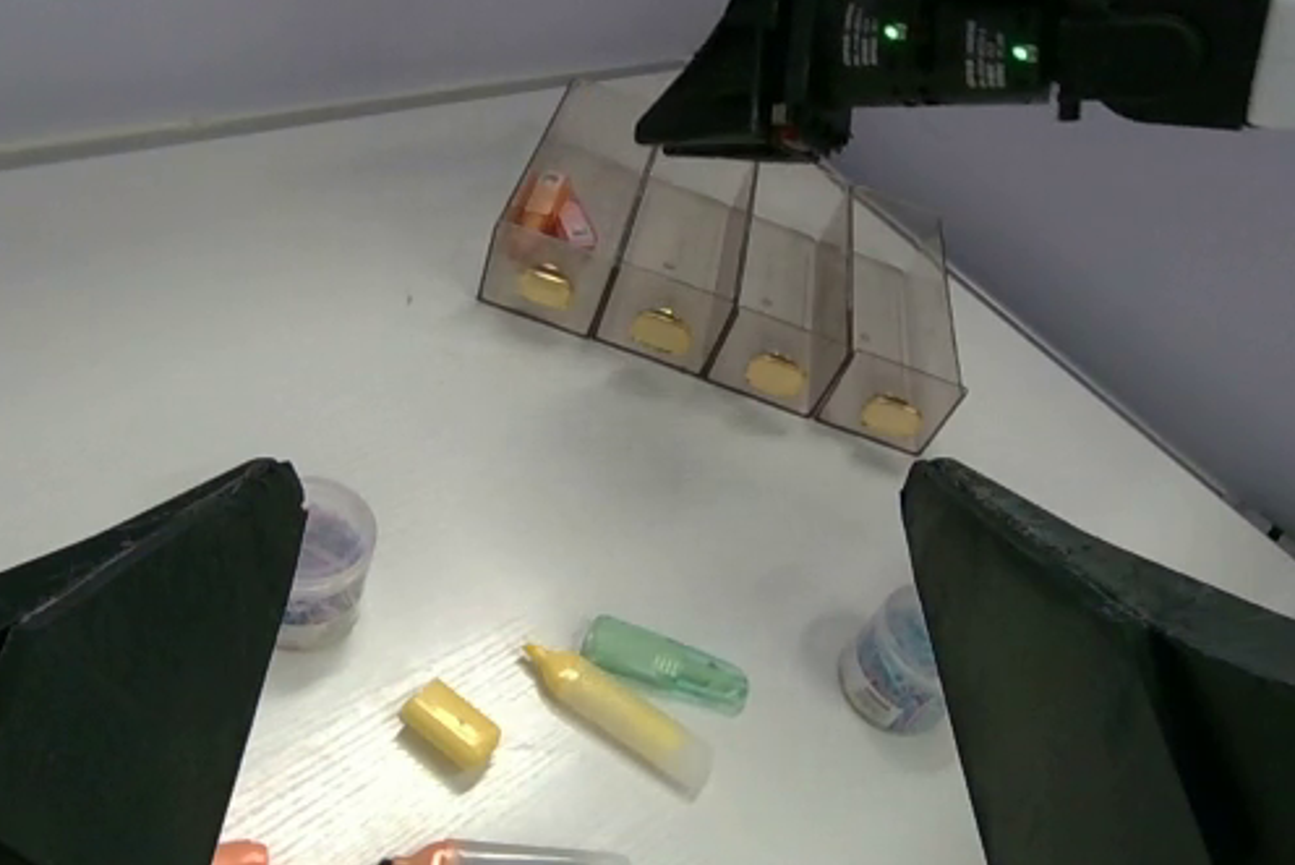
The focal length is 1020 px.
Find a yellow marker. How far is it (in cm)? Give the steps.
Position in the image: (607, 704)
Edge pixels: (525, 647), (707, 775)
Size in the image = √((707 - 525)² + (775 - 647)²) = 223 px
Actual size ≈ 10.3 cm
Distance = focal length × actual size / size in the image = 1020 × 10.3 / 223 = 47.1 cm
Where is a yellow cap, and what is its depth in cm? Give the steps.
Position in the image: (437, 712)
Edge pixels: (414, 696), (488, 754)
Size in the image = √((488 - 414)² + (754 - 696)²) = 94 px
Actual size ≈ 4.1 cm
Distance = focal length × actual size / size in the image = 1020 × 4.1 / 94 = 44.5 cm
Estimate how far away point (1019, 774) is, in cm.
10.8
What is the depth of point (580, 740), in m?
0.467
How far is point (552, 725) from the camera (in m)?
0.469
